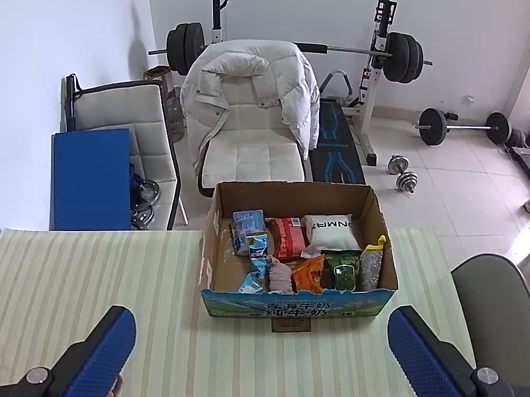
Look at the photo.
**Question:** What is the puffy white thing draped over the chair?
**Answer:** It is a white padded jacket.

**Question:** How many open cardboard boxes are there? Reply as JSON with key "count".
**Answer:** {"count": 1}

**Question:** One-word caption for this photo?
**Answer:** Packages

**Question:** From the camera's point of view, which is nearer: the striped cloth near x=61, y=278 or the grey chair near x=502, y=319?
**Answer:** The grey chair.

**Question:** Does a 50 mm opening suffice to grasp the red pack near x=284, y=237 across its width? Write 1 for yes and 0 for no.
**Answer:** 0

